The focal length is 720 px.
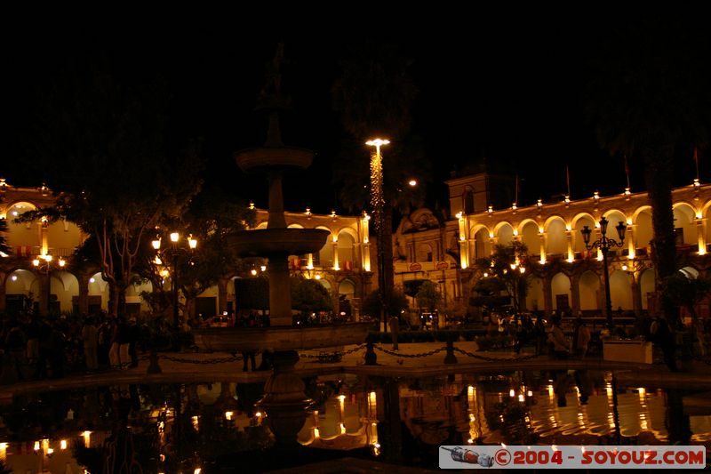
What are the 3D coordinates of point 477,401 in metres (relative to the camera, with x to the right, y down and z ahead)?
(2.08, 2.79, 12.22)

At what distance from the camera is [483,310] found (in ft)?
152

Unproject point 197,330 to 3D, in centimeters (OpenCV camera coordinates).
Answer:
(-264, 156, 1205)

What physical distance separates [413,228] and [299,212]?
425 inches

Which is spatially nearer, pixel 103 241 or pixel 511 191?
pixel 103 241

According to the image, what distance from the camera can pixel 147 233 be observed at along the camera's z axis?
32.9 m

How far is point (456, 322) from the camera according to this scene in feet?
122

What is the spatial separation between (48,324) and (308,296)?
711 inches

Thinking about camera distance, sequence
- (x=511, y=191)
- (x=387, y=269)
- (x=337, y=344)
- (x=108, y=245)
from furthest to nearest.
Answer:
(x=511, y=191)
(x=387, y=269)
(x=108, y=245)
(x=337, y=344)

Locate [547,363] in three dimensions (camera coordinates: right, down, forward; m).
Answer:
(4.71, 3.11, 17.70)

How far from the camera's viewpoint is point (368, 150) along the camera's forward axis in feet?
117

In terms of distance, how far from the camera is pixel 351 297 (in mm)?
61500

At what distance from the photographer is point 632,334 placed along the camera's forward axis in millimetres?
21281

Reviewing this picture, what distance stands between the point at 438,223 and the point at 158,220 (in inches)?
1396

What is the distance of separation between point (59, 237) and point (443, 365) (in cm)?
3604

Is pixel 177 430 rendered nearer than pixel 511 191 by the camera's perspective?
Yes

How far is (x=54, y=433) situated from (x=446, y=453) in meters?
6.04

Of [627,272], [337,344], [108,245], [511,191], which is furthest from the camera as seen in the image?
[511,191]

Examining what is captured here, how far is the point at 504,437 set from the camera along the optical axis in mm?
8930

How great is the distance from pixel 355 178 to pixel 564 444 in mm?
28814

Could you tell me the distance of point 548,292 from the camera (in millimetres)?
54219

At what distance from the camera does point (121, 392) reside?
15.5m

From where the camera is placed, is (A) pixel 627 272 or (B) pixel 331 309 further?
(A) pixel 627 272
